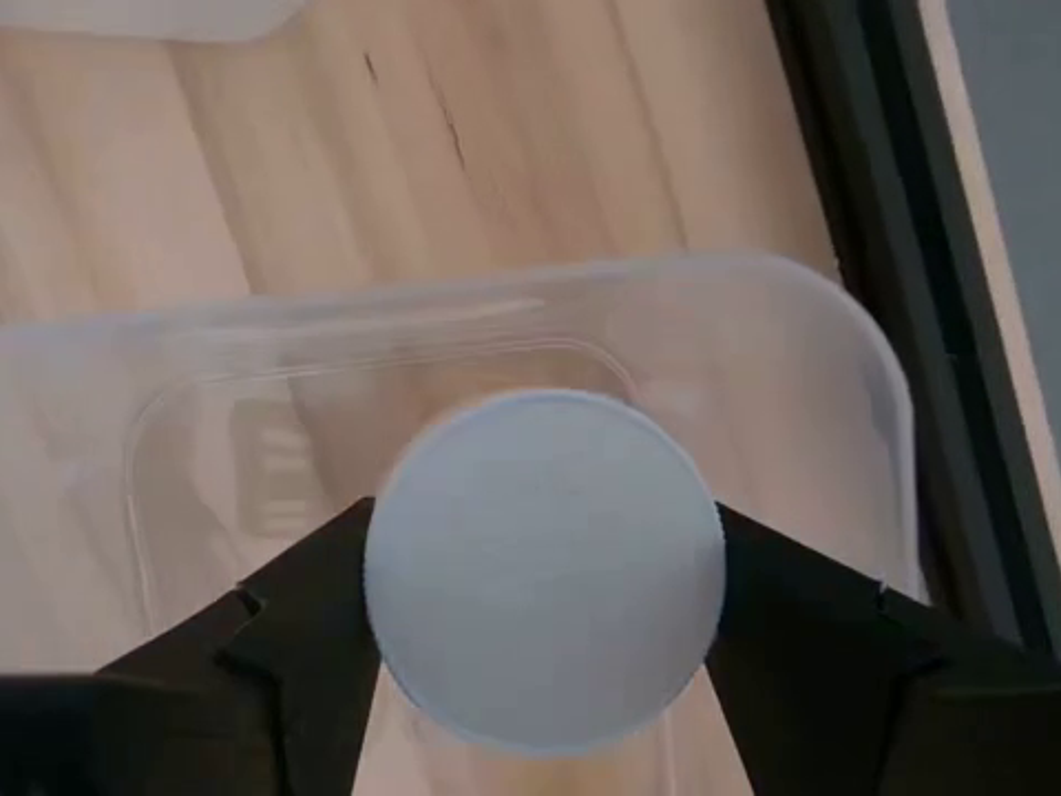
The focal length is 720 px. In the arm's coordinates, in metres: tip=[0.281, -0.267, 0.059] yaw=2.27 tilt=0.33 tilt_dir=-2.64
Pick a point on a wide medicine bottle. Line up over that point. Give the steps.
Wide medicine bottle: pixel (544, 567)
Where the gripper would land: (547, 524)
Gap right in the image ≈ -0.003 m
Gap up in the image ≈ -0.001 m
Image right, in the arm's axes = (cos(yaw), sin(yaw)) = (cos(2.27), sin(2.27)) = (-0.644, 0.765)
Image up, in the arm's axes = (-sin(yaw), cos(yaw)) = (-0.765, -0.644)
Move = gap right · image right + gap up · image up = -0.003 · (-0.644, 0.765) + (-0.001) · (-0.765, -0.644) = (0.003, -0.002) m
Goal = tip + move = (0.281, -0.267) + (0.003, -0.002) = (0.284, -0.269) m
Length of the move = √(0.003² + (-0.002)²) = 0.004 m
Lined up before moving (within 0.02 m)? 0.004 < 0.02, so yes
